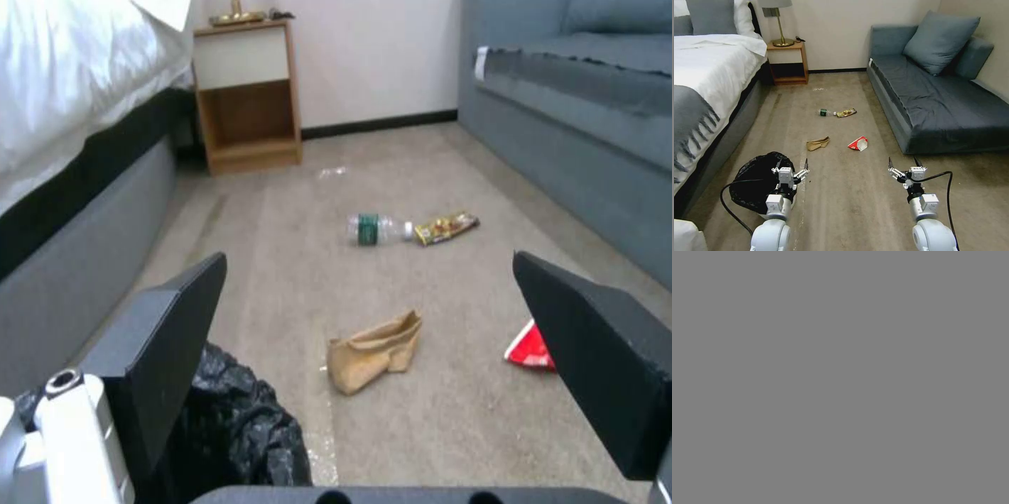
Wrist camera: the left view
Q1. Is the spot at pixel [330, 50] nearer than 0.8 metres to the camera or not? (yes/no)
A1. no

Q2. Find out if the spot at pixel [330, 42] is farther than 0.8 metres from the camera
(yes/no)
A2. yes

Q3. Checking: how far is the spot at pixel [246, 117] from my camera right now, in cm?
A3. Approximately 170.1 centimetres.

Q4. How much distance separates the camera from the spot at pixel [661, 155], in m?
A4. It's about 0.678 metres away.

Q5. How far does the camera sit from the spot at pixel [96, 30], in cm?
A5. It's 82.3 centimetres away.

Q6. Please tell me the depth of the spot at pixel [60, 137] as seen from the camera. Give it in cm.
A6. Its depth is about 66.2 centimetres.

